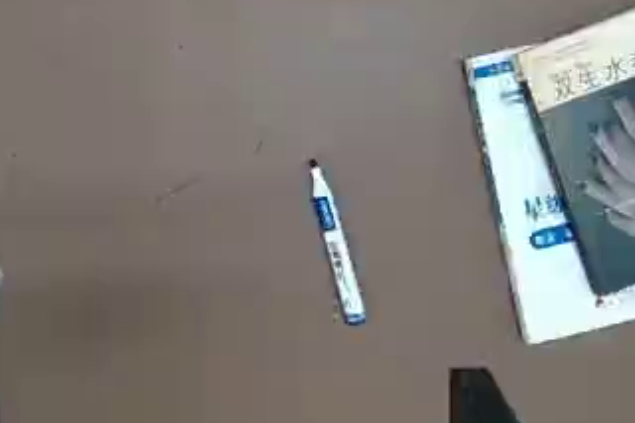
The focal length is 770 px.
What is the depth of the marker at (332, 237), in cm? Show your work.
Actual size ≈ 13.5 cm
Edge pixels: (312, 162), (357, 324)
Size in pixels = √((357 - 312)² + (324 - 162)²) = 168 px
Distance from the camera = focal length × actual size / size in pixels = 770 × 13.5 / 168 = 61.9 cm
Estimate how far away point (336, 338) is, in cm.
62.2
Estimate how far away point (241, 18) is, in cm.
61.8
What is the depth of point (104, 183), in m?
0.609
